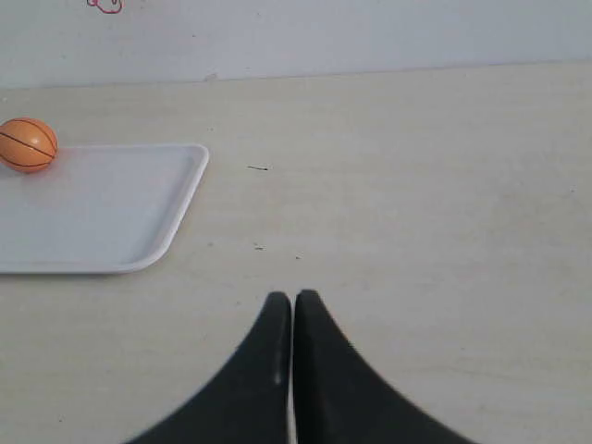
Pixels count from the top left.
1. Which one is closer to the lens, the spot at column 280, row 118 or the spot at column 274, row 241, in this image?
The spot at column 274, row 241
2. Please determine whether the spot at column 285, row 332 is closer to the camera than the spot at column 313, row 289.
Yep
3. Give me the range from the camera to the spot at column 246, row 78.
26.6 inches
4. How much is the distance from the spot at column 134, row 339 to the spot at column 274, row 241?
5.1 inches
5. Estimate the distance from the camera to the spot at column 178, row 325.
12.7 inches
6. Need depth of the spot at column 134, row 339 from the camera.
12.4 inches
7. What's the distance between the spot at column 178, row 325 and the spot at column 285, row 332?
9.8 inches
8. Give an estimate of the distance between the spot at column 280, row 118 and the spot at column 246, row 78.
5.9 inches
